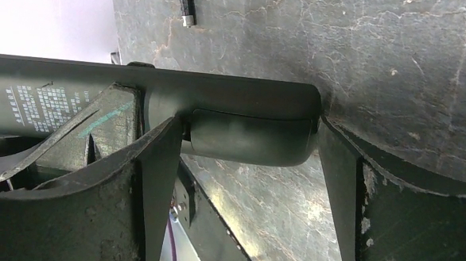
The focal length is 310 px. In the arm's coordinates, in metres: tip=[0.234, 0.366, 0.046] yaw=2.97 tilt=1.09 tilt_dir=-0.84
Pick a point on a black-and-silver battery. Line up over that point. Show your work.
Black-and-silver battery: at (186, 1)
Going straight down, the gripper lands at: (248, 123)
Offset right in the image ≈ -0.137 m
Offset up in the image ≈ 0.051 m
Image right, in the arm's axes = (cos(yaw), sin(yaw)) = (cos(2.97), sin(2.97)) = (-0.985, 0.171)
Image up, in the arm's axes = (-sin(yaw), cos(yaw)) = (-0.171, -0.985)
Move = offset right * image right + offset up * image up = -0.137 * (-0.985, 0.171) + 0.051 * (-0.171, -0.985) = (0.126, -0.074) m
Goal = tip + move = (0.234, 0.366) + (0.126, -0.074) = (0.360, 0.292) m
Length of the move = sqrt(0.126^2 + (-0.074)^2) = 0.146 m
Lined up before the move (within 0.02 m)? 0.146 >= 0.02, so no
